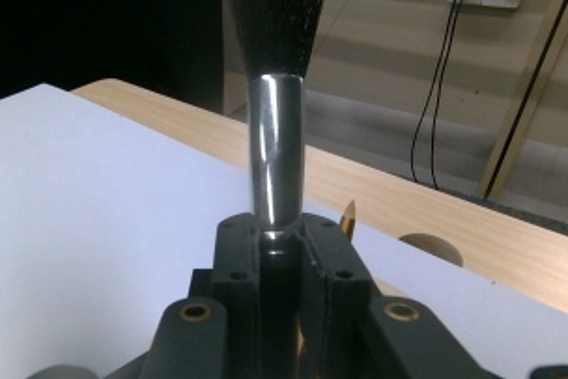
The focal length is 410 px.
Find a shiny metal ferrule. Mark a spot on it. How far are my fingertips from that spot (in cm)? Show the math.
Where the fingertips would meet: at (272, 246), depth ≈ 11.2 cm
Shiny metal ferrule: at (275, 88), depth ≈ 8.0 cm
Ahead = object depth - fingertip depth = 8.0 - 11.2 = -3.2 cm
Right of the fingertips ≈ -0.2 cm
Down from the fingertips ≈ -3.3 cm
Distance = √(ahead² + right² + down²) = √((-3.2)² + (-0.2)² + (-3.3)²) = 4.6 cm
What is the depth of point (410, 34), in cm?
123.5
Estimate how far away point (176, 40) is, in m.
1.157
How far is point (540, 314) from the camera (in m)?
0.231
